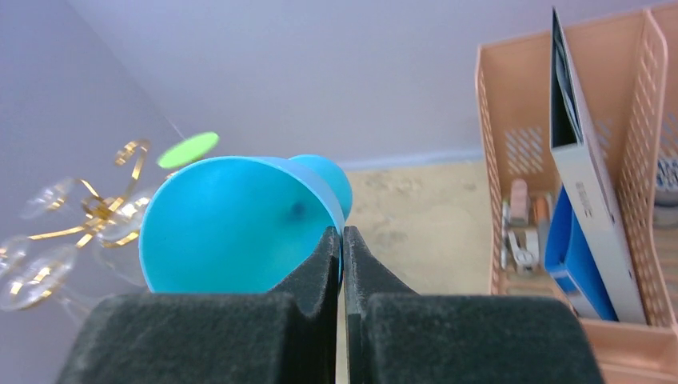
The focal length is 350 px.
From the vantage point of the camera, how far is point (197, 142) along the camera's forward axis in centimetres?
42.4

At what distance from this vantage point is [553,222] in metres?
0.361

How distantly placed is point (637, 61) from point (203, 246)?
0.476 meters

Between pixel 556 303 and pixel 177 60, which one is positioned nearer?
pixel 556 303

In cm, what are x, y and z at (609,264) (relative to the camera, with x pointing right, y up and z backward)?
(22.7, -5.7, -29.6)

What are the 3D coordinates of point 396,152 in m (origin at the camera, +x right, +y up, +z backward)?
(0.111, 0.100, -0.767)

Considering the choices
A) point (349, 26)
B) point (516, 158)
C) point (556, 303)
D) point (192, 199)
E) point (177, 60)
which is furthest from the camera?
point (177, 60)

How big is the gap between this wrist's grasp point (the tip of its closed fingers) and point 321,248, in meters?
0.036

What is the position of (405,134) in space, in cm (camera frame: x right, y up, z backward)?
(12.5, 13.2, -72.5)

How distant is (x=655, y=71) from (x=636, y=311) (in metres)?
0.235

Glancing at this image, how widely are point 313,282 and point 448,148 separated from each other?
67.7 centimetres

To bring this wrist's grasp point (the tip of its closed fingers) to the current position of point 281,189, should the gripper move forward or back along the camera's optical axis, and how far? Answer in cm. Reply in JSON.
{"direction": "forward", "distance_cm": 3.0}

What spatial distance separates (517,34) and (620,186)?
267 mm

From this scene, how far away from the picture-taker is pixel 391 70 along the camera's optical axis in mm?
631

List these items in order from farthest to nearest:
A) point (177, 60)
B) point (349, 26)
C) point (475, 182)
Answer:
point (177, 60)
point (475, 182)
point (349, 26)

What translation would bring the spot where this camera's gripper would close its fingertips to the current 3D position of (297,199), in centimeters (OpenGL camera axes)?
(-2.4, 1.4, -3.9)

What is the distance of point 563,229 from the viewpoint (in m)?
0.353

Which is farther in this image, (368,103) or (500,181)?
(368,103)

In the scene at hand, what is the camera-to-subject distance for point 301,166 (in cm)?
14.8

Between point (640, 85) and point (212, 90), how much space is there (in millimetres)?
770

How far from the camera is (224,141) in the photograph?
92.0 centimetres

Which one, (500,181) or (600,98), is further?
(500,181)

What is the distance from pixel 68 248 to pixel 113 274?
0.534m

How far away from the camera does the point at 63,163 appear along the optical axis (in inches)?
27.66

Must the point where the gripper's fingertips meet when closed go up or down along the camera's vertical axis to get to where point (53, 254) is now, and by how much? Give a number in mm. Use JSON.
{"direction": "down", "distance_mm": 39}

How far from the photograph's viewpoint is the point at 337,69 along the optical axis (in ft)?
2.172

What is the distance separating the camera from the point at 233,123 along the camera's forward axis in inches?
33.82
